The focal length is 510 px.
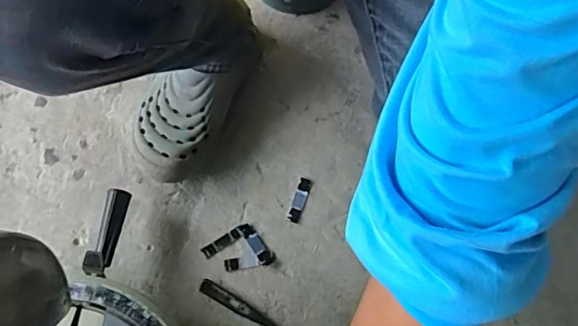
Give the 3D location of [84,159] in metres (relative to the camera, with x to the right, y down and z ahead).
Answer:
(-0.290, -0.005, 0.715)

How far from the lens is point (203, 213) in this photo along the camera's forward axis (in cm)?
69.4

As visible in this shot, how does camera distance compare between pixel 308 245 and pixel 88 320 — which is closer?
pixel 88 320

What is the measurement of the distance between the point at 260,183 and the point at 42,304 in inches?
12.80

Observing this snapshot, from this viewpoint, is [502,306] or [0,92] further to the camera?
[0,92]

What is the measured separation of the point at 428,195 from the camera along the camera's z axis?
26.7 centimetres

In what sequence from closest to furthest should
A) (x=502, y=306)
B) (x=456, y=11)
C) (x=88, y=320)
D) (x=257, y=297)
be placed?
(x=456, y=11)
(x=502, y=306)
(x=88, y=320)
(x=257, y=297)

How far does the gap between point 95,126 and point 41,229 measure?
16.0 centimetres

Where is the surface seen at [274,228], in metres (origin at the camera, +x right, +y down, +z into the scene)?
(-0.019, 0.088, 0.681)

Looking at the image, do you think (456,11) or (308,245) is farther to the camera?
(308,245)

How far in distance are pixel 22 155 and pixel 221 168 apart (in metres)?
0.280

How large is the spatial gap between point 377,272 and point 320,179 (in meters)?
0.409

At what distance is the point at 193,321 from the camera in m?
0.639

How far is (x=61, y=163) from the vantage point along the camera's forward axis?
0.711 meters

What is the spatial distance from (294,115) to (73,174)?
0.321 meters

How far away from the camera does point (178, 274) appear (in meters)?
0.665

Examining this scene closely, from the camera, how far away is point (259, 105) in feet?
2.436

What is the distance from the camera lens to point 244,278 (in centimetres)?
65.8

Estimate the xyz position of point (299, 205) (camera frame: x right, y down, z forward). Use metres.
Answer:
(0.015, 0.059, 0.695)

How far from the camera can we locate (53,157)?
71.3 centimetres

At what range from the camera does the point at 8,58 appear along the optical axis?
306mm

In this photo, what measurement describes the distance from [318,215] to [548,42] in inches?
19.73

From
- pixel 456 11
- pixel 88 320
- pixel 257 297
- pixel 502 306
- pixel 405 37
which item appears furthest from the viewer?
pixel 257 297
